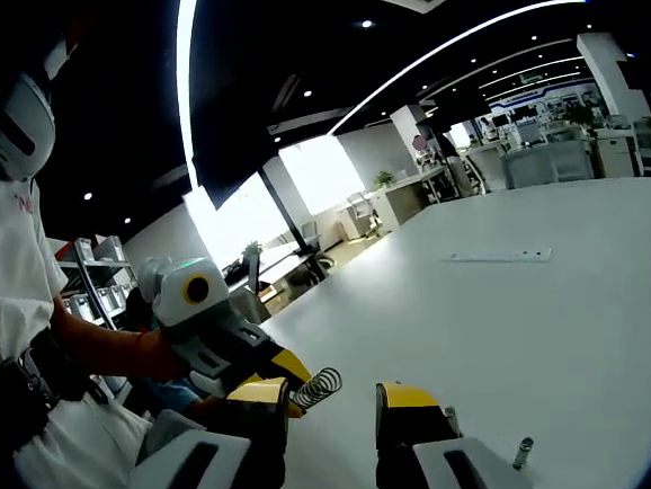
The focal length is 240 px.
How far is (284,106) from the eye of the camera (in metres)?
3.60

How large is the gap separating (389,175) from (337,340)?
4583 millimetres

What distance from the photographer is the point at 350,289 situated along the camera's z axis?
2.261 feet

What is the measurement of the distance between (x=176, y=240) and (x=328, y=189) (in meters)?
3.26

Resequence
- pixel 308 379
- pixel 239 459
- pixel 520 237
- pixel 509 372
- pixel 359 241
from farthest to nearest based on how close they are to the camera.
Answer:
pixel 359 241, pixel 520 237, pixel 509 372, pixel 308 379, pixel 239 459

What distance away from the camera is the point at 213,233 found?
405.2 cm

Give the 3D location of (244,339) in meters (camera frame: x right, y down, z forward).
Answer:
(-0.072, 0.083, 0.192)

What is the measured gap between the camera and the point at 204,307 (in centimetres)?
19.4

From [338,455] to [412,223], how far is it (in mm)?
990

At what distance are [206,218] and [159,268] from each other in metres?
4.37

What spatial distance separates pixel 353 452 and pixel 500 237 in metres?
0.58

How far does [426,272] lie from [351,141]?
5542 millimetres

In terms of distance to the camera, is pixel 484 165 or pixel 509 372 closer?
pixel 509 372

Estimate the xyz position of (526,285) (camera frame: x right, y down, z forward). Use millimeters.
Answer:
(344, 59, 298)

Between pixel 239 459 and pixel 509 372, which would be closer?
pixel 239 459

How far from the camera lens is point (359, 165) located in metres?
5.43

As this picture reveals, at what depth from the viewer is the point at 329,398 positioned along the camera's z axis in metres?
0.31

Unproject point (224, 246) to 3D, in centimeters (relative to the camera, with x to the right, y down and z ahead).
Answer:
(-184.1, 0.3, 411.5)

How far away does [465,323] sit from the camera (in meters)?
0.32

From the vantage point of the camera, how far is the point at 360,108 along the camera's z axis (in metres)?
4.97

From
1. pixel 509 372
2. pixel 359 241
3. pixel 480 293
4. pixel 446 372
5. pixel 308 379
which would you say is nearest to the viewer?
pixel 308 379

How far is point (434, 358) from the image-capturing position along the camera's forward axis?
0.29 meters

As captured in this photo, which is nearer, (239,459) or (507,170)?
(239,459)
